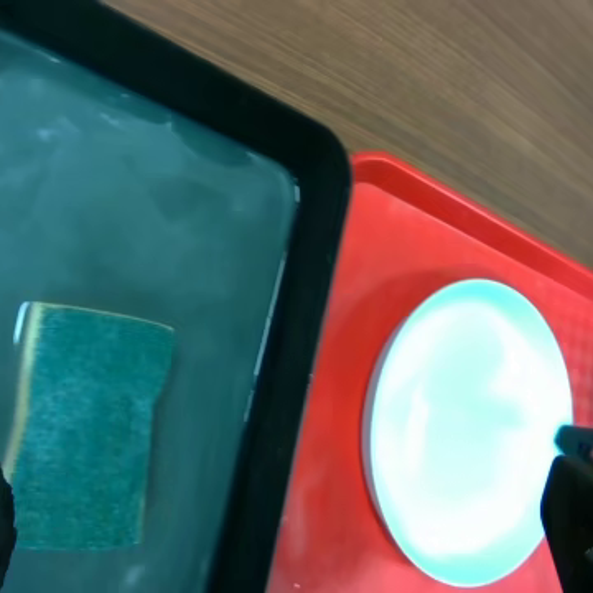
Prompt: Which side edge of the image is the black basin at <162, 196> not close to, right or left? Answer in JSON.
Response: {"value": "right"}

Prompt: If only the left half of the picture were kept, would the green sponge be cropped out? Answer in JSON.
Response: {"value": "no"}

